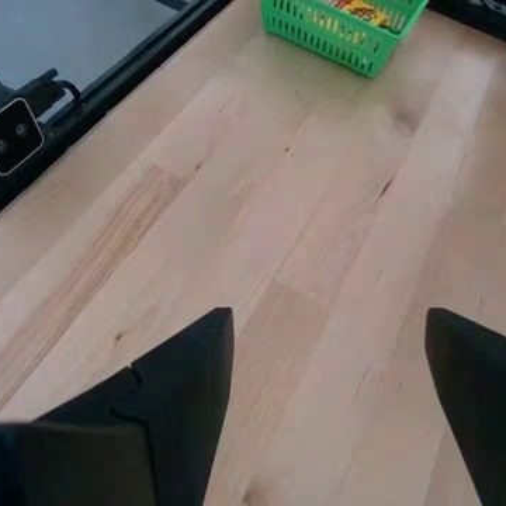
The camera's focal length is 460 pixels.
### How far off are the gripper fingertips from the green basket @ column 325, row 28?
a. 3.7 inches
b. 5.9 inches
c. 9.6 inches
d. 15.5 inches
d

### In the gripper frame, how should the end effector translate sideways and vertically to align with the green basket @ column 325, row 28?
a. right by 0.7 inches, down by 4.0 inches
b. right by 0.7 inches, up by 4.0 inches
b

